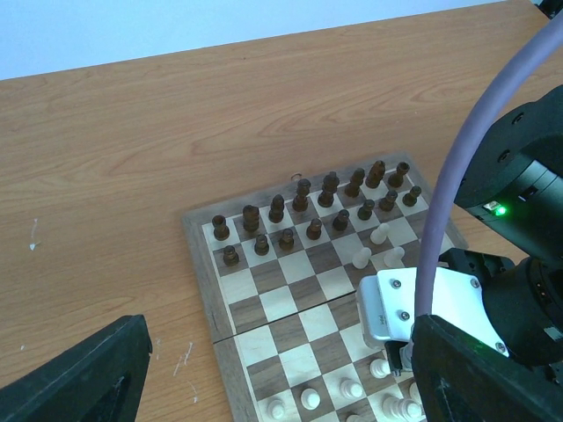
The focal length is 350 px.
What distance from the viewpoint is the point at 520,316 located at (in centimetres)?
19.2

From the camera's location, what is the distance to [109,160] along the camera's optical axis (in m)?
0.43

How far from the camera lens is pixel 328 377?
30.5cm

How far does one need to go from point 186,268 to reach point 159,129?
204mm

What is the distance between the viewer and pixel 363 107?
0.50m

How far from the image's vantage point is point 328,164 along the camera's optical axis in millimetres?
447

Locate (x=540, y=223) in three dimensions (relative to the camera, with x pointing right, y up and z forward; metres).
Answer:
(0.113, -0.005, 0.146)

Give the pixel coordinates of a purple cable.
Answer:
[457, 176]

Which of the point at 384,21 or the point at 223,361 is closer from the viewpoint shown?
the point at 223,361

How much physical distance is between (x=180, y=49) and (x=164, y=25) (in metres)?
0.04

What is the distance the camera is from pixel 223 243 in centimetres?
36.2

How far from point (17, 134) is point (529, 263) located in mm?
565

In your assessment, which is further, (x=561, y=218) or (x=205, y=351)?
(x=205, y=351)

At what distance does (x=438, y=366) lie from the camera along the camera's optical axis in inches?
3.12

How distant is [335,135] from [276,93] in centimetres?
11.2

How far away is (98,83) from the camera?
49.8 cm

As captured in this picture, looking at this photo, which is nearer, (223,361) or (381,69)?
(223,361)

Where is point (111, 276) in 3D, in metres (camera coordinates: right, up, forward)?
(-0.178, -0.068, 0.364)
